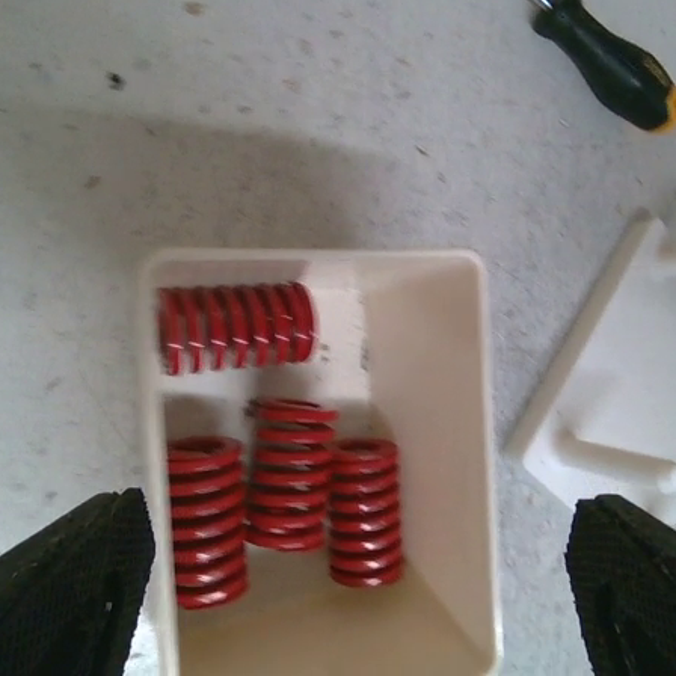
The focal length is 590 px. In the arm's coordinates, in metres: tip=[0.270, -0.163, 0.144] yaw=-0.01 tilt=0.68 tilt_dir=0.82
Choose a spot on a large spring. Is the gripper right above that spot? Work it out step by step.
Large spring: pixel (207, 491)
Going straight down, the gripper lands at: (190, 425)
Offset right in the picture ≈ -0.001 m
Offset up in the picture ≈ -0.018 m
Picture right, in the arm's axes = (cos(yaw), sin(yaw)) = (cos(-0.01), sin(-0.01)) = (1.000, -0.010)
Picture up, in the arm's axes = (-sin(yaw), cos(yaw)) = (0.010, 1.000)
Move = offset right × picture right + offset up × picture up = -0.001 × (1.000, -0.010) + (-0.018) × (0.010, 1.000) = (-0.001, -0.018) m
Goal = tip + move = (0.270, -0.163) + (-0.001, -0.018) = (0.269, -0.181) m
Distance to move = √((-0.001)² + (-0.018)²) = 0.018 m
Lined up (within 0.02 m)? 0.018 < 0.02, so yes
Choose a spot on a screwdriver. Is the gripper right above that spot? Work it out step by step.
Screwdriver: pixel (626, 79)
Going straight down, the gripper lands at: (190, 425)
Offset right in the picture ≈ 0.211 m
Offset up in the picture ≈ 0.163 m
Picture right, in the arm's axes = (cos(yaw), sin(yaw)) = (cos(-0.01), sin(-0.01)) = (1.000, -0.010)
Picture up, in the arm's axes = (-sin(yaw), cos(yaw)) = (0.010, 1.000)
Move = offset right × picture right + offset up × picture up = 0.211 × (1.000, -0.010) + 0.163 × (0.010, 1.000) = (0.213, 0.161) m
Goal = tip + move = (0.270, -0.163) + (0.213, 0.161) = (0.483, -0.002) m
Distance to move = √(0.213² + 0.161²) = 0.267 m
Lined up (within 0.02 m)? 0.267 ≥ 0.02, so no
